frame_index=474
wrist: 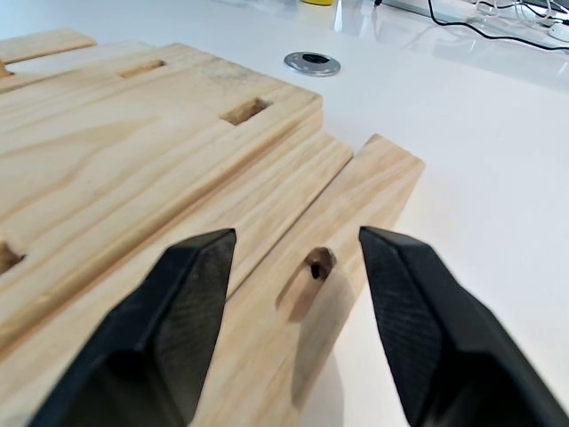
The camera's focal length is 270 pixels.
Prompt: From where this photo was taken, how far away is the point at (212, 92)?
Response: 0.171 meters.

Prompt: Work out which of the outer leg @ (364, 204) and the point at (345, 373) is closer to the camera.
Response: The point at (345, 373).

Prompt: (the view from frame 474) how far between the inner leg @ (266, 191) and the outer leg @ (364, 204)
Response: 0.047 meters.

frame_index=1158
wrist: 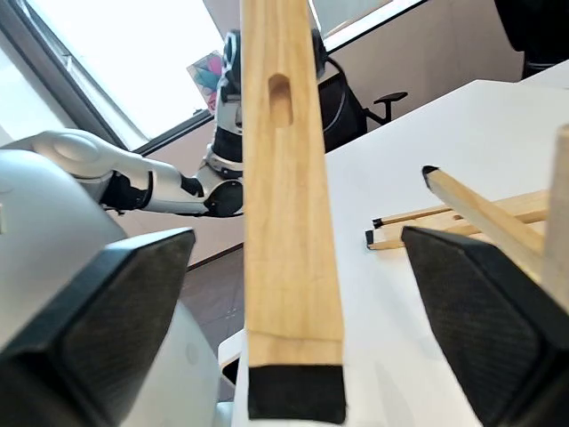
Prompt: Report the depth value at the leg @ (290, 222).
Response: 0.091 meters.

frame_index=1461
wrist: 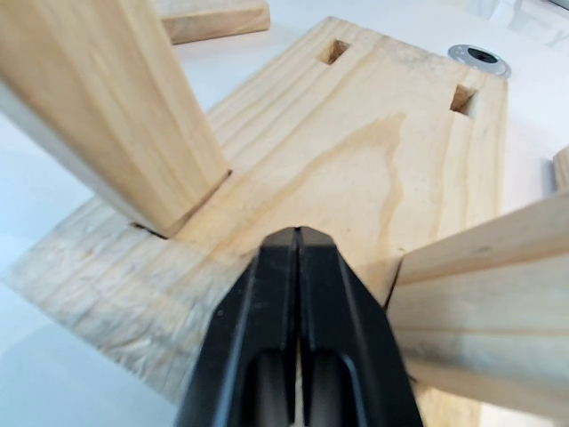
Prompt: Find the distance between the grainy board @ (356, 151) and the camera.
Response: 0.127 meters.

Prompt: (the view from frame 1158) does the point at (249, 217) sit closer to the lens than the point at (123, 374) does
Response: No.

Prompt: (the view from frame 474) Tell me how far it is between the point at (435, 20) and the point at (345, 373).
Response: 0.659 meters.

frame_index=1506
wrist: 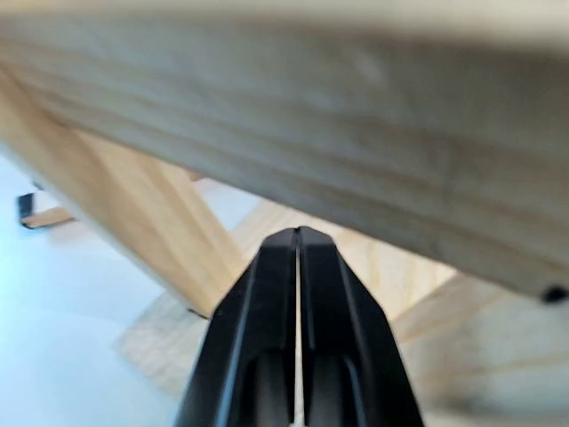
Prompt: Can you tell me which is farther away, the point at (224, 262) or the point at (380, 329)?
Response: The point at (224, 262).

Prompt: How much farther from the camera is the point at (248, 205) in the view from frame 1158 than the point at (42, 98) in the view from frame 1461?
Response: 0.033 meters.

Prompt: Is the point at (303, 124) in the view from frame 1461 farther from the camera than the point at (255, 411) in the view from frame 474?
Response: Yes.

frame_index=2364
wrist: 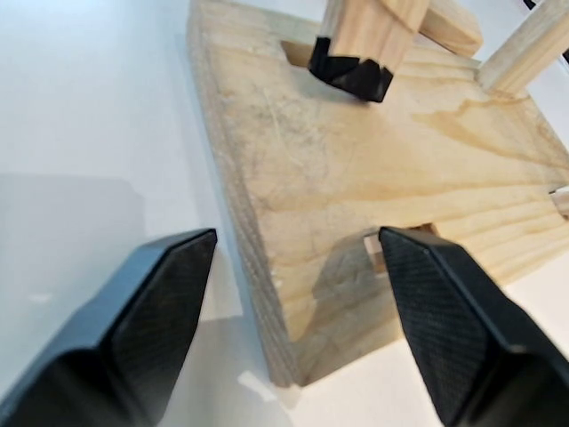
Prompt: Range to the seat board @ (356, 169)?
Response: 0.113 meters.

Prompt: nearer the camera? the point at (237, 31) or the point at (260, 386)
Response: The point at (260, 386).

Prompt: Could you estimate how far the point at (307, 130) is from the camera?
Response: 0.111 meters.

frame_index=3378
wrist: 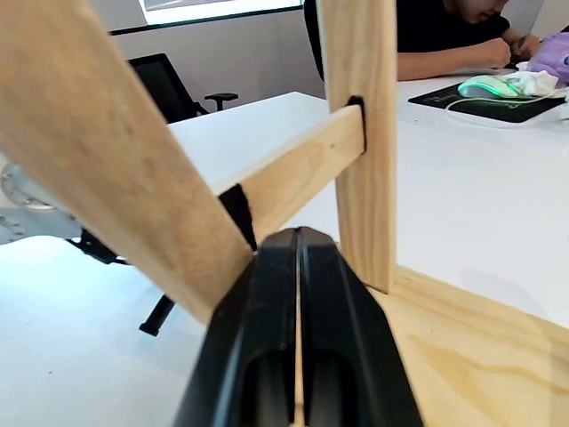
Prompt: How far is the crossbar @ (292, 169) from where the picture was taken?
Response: 0.112 meters.

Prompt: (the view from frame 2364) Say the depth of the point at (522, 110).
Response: 0.209 meters.

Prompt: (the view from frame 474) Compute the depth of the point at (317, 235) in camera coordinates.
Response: 0.115 meters.

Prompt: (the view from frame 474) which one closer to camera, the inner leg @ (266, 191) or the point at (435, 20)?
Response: The inner leg @ (266, 191).

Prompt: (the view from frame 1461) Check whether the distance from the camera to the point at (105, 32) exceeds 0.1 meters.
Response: No.

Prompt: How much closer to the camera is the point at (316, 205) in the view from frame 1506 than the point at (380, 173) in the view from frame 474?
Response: 0.074 meters.

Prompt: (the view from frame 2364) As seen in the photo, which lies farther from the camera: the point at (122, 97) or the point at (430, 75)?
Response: The point at (430, 75).

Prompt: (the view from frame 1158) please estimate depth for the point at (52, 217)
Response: 0.204 meters.

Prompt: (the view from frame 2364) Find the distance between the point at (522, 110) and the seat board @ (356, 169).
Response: 0.193 meters.

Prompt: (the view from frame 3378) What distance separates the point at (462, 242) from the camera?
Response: 0.247 meters.

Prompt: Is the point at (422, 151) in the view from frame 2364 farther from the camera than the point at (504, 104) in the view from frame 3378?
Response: No.

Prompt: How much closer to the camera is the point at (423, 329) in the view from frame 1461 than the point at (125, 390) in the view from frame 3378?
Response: 0.106 meters.

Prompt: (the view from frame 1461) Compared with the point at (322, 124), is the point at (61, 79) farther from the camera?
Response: No.

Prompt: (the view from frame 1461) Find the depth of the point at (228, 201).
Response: 0.107 meters.

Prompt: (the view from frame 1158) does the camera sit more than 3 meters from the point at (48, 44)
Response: No.

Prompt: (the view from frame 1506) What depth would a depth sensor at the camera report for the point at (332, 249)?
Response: 0.080 meters.

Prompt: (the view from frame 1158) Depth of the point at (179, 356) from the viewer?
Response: 0.252 meters.

